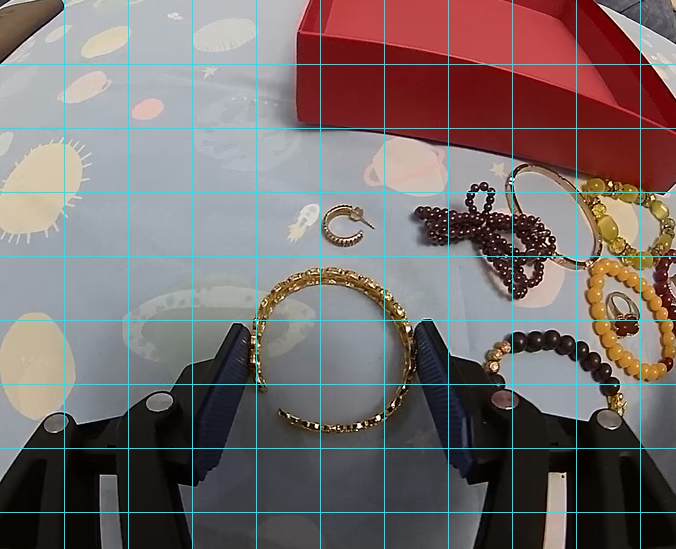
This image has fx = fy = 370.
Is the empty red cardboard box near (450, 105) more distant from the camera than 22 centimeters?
nope
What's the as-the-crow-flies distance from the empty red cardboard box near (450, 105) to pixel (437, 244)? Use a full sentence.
The direct distance between the empty red cardboard box near (450, 105) and pixel (437, 244) works out to 6.4 centimeters.
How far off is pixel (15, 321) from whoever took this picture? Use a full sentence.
From where the picture was taken, pixel (15, 321) is about 11.9 centimeters away.
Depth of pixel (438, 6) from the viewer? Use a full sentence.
Pixel (438, 6) appears at a camera distance of 24.4 centimeters.
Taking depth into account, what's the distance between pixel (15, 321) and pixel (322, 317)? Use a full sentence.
Measured in 3D, the distance from pixel (15, 321) to pixel (322, 317) is 13.8 centimeters.
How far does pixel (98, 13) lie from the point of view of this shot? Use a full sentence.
Relative to the camera, pixel (98, 13) sits at a depth of 22.8 centimeters.
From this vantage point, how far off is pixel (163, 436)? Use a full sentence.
The depth of pixel (163, 436) is 7.0 centimeters.
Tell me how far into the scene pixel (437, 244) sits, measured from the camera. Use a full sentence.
The camera is separated from pixel (437, 244) by 14.9 centimeters.
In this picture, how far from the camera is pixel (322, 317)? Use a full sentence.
The distance between the lens and pixel (322, 317) is 13.5 centimeters.
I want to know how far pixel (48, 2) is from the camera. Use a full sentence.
In camera coordinates, pixel (48, 2) has a depth of 22.1 centimeters.
